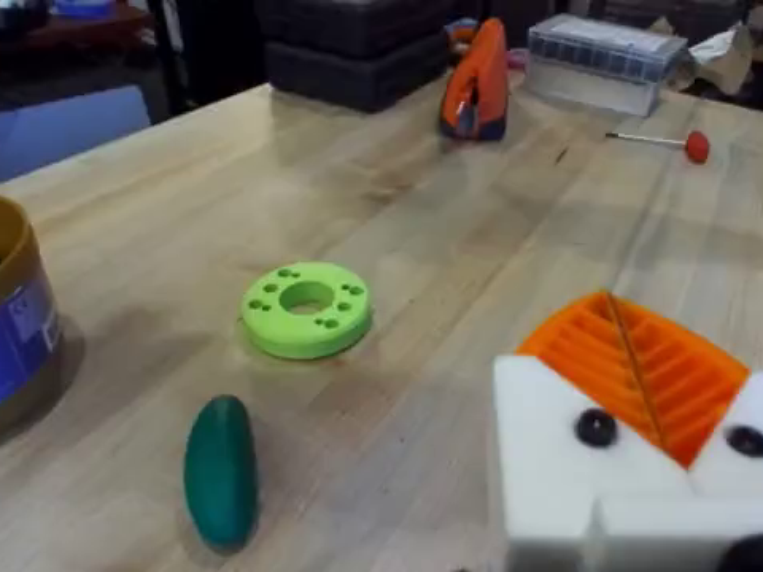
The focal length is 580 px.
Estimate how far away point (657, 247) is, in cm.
53.9
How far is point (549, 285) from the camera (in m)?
0.478
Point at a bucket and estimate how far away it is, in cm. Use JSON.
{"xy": [11, 320], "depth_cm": 29.8}
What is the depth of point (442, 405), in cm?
36.7
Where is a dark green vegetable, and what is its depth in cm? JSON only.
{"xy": [220, 471], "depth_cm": 28.5}
